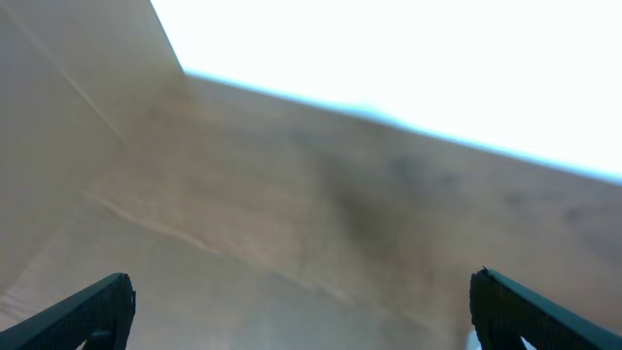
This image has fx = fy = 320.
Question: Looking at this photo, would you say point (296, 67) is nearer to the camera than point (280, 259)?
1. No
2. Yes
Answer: 1. No

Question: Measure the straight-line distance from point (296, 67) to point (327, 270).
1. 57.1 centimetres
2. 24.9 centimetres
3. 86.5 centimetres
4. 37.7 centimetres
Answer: 4. 37.7 centimetres

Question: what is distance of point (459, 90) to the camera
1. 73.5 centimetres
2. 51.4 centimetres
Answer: 2. 51.4 centimetres

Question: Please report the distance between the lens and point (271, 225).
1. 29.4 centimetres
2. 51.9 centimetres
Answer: 2. 51.9 centimetres

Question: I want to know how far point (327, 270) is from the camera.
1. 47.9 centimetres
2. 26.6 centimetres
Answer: 1. 47.9 centimetres

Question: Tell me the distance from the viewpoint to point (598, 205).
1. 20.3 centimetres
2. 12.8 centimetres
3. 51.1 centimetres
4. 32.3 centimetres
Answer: 3. 51.1 centimetres

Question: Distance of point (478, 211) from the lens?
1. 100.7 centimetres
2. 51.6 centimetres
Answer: 2. 51.6 centimetres

